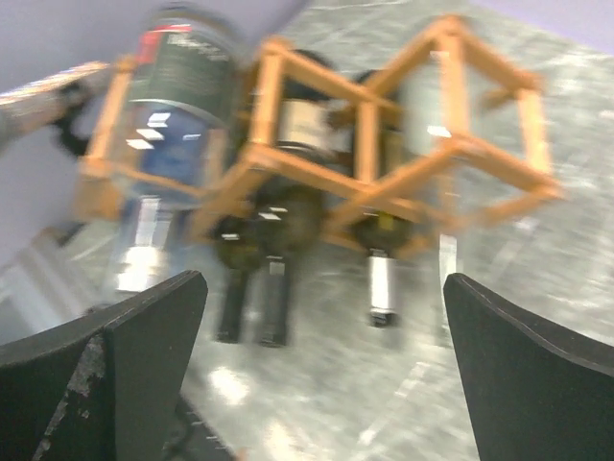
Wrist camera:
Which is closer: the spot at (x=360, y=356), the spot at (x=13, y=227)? The spot at (x=360, y=356)
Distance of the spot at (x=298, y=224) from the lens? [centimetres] Roughly 36.6 centimetres
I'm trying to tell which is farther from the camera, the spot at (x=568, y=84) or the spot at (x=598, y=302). The spot at (x=568, y=84)
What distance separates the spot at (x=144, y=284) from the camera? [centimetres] Roughly 29.7 centimetres
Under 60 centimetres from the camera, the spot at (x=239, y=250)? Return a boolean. True
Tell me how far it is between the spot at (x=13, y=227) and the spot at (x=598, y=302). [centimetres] Roughly 77.1 centimetres
